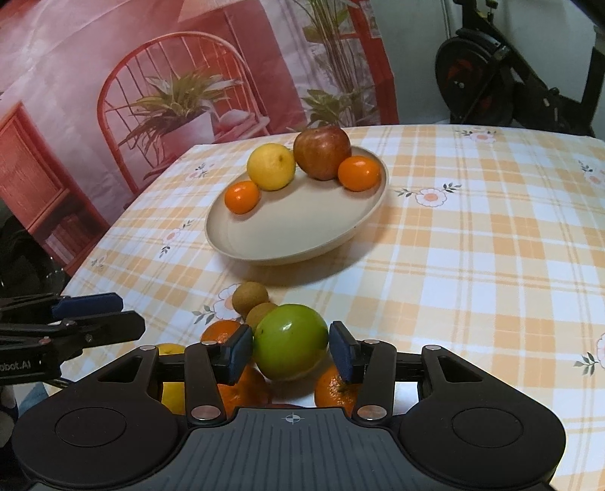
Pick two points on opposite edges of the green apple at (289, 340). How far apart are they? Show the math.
Real size ≈ 3.9 cm
Opposite edges: (288, 303), (292, 380)
Size in pixels = √((292 - 288)² + (380 - 303)²) = 77 px
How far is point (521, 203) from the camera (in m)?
0.197
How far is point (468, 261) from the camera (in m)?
0.186
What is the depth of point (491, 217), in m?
0.202
